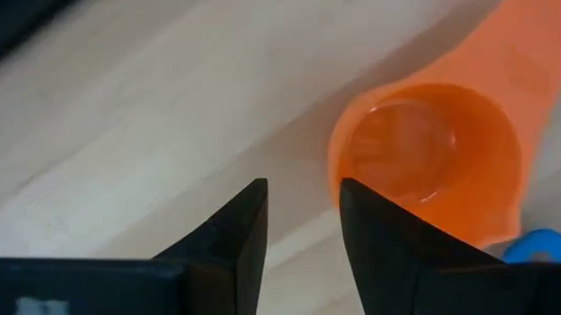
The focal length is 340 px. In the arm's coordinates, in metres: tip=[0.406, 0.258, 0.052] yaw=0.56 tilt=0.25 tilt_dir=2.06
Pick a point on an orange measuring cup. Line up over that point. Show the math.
Orange measuring cup: pixel (435, 139)
Going straight down, the gripper lands at: (291, 163)
Error right in the picture ≈ 0.066 m
Error up in the picture ≈ 0.011 m
Picture right, in the arm's axes = (cos(yaw), sin(yaw)) = (cos(0.56), sin(0.56)) = (0.847, 0.531)
Picture up, in the arm's axes = (-sin(yaw), cos(yaw)) = (-0.531, 0.847)
Move = error right · picture right + error up · picture up = 0.066 · (0.847, 0.531) + 0.011 · (-0.531, 0.847) = (0.050, 0.044) m
Target = tip + move = (0.406, 0.258) + (0.050, 0.044) = (0.456, 0.302) m
Distance to move = √(0.050² + 0.044²) = 0.067 m
Already lined up (within 0.02 m)? 0.067 ≥ 0.02, so no
